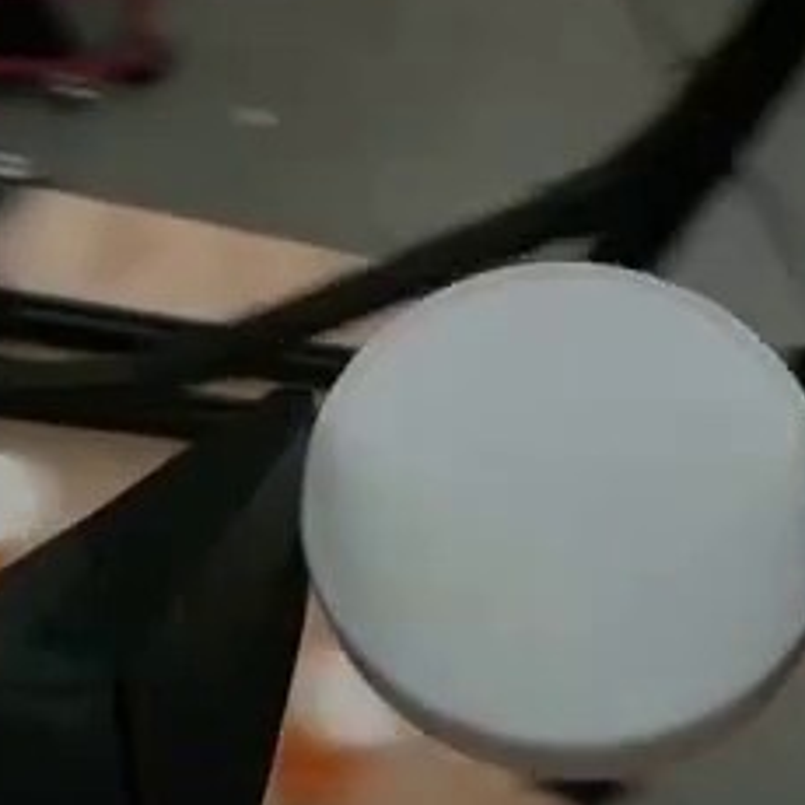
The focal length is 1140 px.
<question>How wide is the round white cap near x=572, y=505 where the fingers would close on it?</question>
<answer>46 millimeters.</answer>
